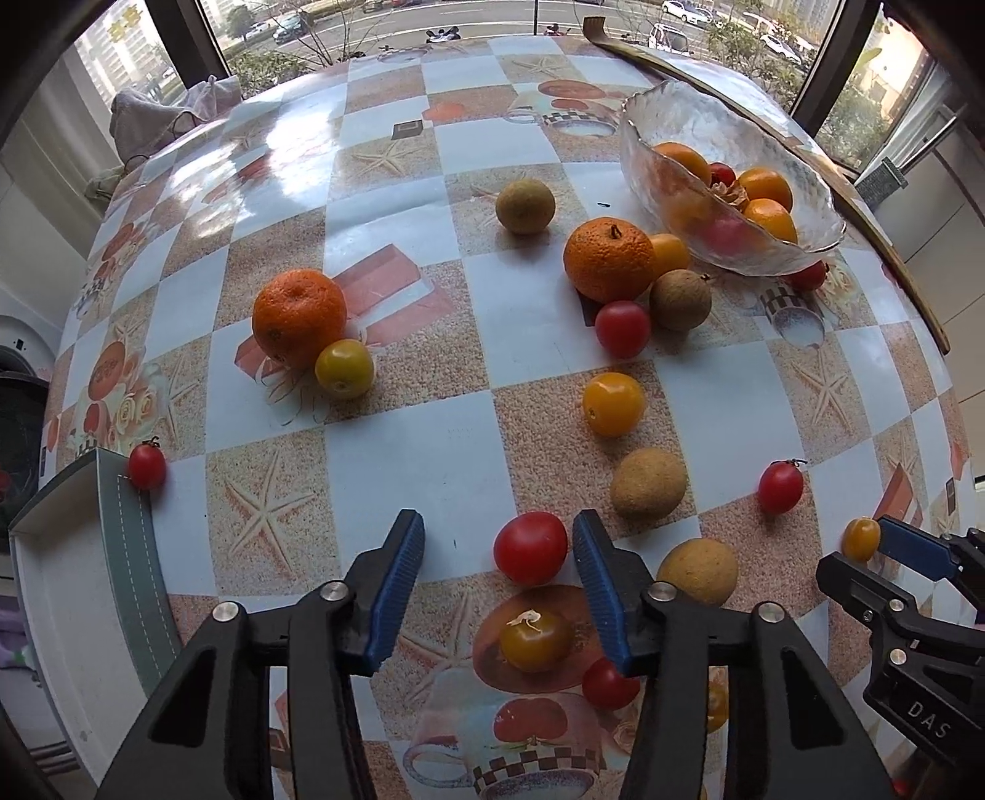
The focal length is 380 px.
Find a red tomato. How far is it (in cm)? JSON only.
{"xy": [531, 543], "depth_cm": 10.8}
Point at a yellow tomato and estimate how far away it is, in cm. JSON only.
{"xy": [614, 401], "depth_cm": 11.9}
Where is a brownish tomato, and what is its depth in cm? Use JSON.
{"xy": [535, 642], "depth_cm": 9.8}
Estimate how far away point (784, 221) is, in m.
0.125
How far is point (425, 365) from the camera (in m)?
0.142
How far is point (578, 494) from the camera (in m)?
0.128
